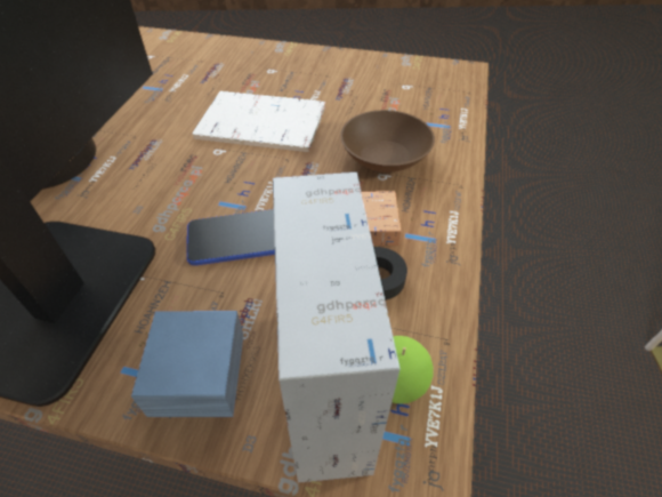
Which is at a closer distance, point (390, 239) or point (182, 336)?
point (182, 336)

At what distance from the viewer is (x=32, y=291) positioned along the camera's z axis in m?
0.441

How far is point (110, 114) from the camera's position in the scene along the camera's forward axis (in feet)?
1.803

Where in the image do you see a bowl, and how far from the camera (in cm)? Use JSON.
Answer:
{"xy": [387, 139], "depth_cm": 70.2}

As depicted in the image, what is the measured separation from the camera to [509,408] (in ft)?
3.974

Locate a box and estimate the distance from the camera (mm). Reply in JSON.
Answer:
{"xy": [331, 327], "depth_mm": 261}

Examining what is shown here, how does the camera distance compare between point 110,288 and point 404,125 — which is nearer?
point 110,288

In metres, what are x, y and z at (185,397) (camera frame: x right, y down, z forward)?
(-0.125, 0.127, 0.389)

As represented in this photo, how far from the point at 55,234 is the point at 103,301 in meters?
0.136

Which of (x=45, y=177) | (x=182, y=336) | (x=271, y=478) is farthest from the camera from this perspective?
(x=45, y=177)

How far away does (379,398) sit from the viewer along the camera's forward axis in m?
0.270

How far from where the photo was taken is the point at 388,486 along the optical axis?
0.385m

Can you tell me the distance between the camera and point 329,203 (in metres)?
0.329

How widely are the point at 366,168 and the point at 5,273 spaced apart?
45.3 cm

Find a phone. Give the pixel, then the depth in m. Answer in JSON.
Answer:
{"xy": [231, 238], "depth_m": 0.562}

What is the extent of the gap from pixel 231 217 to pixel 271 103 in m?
0.269

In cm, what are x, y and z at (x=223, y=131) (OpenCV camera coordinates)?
(-16.7, -18.0, 70.9)

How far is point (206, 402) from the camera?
398mm

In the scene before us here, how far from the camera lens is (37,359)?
0.450m

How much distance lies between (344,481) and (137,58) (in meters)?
0.547
